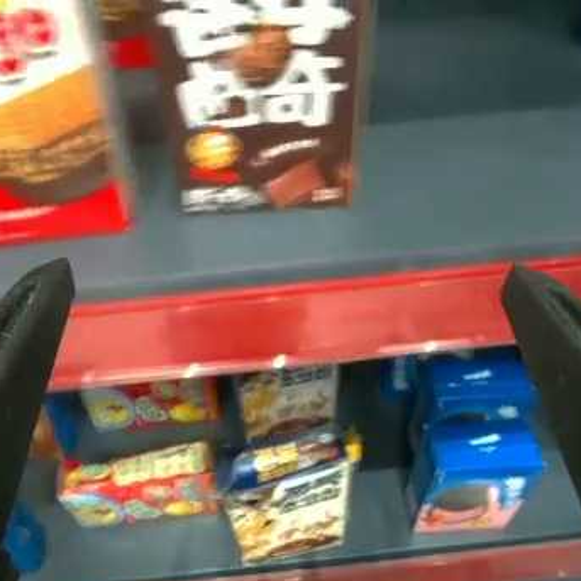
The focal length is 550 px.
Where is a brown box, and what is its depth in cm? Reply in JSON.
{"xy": [261, 70], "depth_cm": 23.5}
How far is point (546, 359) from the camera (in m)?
0.107
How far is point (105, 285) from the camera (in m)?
0.259
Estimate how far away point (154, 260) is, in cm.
26.8
